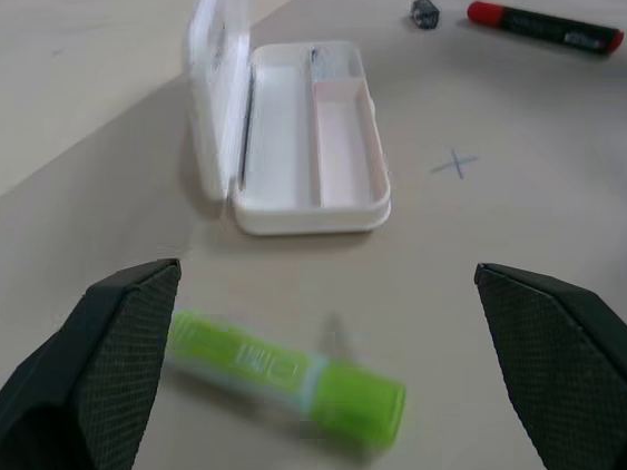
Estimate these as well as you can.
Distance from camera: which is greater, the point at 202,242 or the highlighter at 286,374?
point at 202,242
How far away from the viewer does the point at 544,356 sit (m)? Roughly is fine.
0.08
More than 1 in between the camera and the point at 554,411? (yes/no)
yes
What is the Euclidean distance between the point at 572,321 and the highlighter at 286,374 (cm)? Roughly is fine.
12
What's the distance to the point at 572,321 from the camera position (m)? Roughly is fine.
0.07
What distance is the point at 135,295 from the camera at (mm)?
73
